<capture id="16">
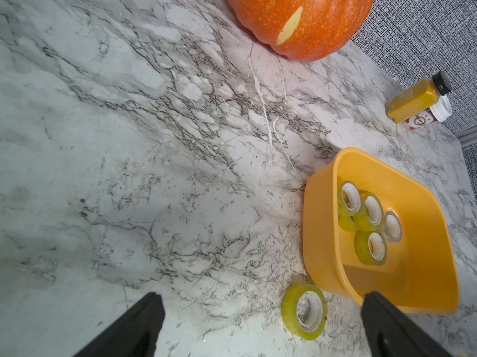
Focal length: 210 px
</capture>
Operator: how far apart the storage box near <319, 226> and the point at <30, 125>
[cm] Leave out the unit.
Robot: 25.0
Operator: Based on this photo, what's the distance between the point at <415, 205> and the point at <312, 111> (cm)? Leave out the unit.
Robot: 21.3
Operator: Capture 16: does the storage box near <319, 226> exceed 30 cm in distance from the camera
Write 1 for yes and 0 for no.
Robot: 0
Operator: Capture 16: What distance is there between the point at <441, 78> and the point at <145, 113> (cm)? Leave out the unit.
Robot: 48.0
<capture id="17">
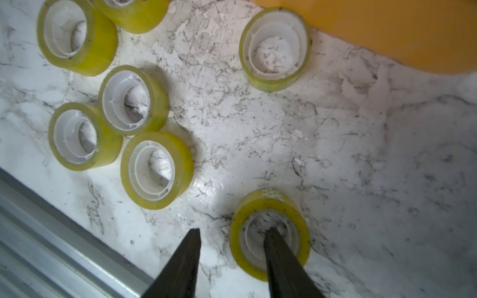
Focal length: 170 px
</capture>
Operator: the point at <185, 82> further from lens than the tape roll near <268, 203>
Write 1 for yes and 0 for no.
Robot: 1
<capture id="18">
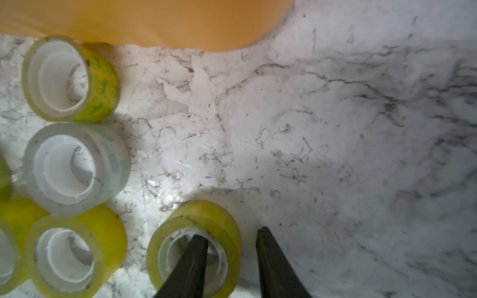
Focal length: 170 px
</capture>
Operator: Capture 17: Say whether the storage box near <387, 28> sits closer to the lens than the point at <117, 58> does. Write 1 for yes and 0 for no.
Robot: 1
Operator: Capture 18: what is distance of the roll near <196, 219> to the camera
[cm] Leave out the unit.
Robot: 8.4
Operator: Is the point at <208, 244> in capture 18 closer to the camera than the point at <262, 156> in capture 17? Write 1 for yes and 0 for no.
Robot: 1
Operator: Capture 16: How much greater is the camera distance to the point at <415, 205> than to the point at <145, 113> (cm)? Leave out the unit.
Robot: 9.6
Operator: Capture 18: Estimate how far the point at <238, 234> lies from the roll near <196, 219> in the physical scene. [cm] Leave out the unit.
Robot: 2.8
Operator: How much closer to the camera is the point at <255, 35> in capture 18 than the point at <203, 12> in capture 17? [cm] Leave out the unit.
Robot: 3.1
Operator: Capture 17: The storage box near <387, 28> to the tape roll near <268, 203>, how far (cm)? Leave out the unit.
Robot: 11.9
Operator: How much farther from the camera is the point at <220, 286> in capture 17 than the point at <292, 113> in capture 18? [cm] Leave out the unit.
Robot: 3.3
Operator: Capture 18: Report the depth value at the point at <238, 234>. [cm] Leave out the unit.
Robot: 9.6
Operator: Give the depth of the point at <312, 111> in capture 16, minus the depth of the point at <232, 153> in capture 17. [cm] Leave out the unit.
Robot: 19.9
